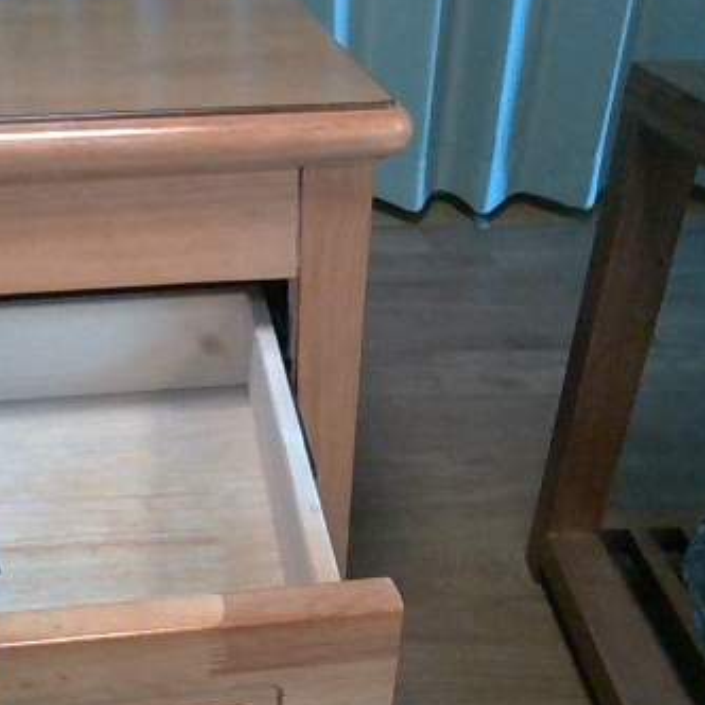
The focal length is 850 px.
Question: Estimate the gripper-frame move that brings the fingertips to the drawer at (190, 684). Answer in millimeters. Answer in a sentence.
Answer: Move the gripper 28 millimetres left, 154 millimetres down and 101 millimetres forward.

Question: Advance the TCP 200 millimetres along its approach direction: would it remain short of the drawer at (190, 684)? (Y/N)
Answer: N

